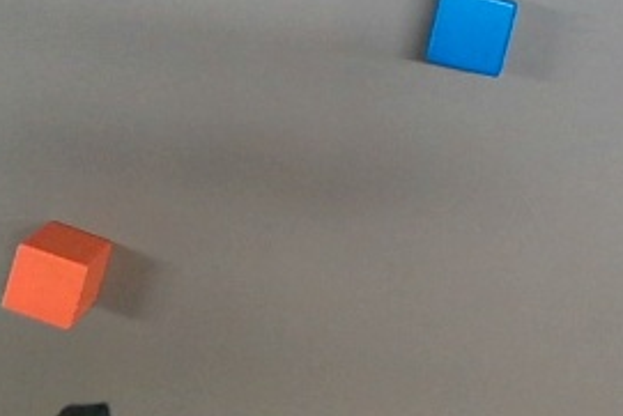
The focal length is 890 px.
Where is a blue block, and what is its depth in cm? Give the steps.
Position in the image: (472, 19)
Edges: (435, 22), (509, 39)
Apparent size = √((509 - 435)² + (39 - 22)²) = 76 px
Actual size ≈ 4.9 cm
Depth = focal length × actual size / apparent size = 890 × 4.9 / 76 = 57.4 cm
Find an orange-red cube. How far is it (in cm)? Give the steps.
Position in the image: (58, 265)
Edges: (41, 321), (72, 227)
Apparent size = √((72 - 41)² + (321 - 227)²) = 99 px
Actual size ≈ 6.8 cm
Depth = focal length × actual size / apparent size = 890 × 6.8 / 99 = 61.1 cm
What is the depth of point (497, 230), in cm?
64.4
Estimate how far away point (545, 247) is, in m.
0.645
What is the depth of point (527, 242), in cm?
64.5
